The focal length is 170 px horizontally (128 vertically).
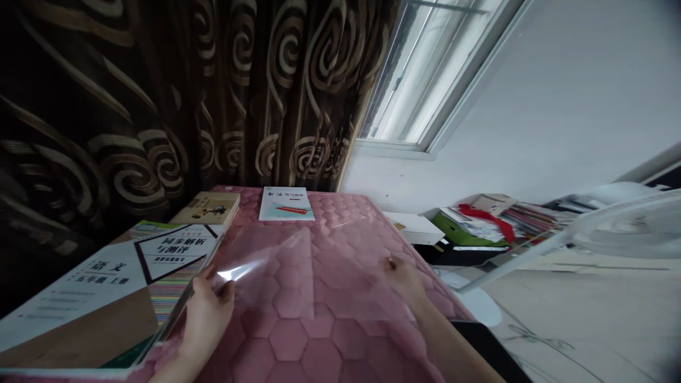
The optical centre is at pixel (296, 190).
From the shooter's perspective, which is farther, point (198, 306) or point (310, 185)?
point (310, 185)

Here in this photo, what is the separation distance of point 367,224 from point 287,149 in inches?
21.79

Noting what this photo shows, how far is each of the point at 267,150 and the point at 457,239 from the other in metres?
1.494

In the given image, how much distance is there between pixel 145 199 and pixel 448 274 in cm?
180.6

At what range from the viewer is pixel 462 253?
46.03 inches

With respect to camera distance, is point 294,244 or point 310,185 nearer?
point 294,244

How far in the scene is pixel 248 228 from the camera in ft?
1.885

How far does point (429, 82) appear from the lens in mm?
934

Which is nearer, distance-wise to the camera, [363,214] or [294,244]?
[294,244]

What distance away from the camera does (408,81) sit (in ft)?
3.179

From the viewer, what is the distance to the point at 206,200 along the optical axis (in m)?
0.583

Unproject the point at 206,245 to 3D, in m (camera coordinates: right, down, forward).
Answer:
(-0.208, 0.168, 0.388)

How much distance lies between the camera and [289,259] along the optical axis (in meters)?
0.463

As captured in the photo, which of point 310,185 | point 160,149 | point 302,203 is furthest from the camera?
point 310,185

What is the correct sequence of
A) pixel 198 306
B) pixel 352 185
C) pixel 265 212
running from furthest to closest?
pixel 352 185 > pixel 265 212 > pixel 198 306

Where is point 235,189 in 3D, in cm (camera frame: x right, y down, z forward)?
(-29.9, -1.1, 82.7)

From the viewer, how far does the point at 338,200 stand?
81.4 centimetres

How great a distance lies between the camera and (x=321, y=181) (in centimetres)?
87.4

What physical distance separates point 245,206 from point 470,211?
1509mm

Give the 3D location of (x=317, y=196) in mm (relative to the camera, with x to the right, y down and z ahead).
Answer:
(107, 34, 832)

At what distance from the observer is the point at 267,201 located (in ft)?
2.415

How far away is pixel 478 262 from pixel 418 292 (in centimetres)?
143.0

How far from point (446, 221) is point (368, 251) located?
1157 millimetres
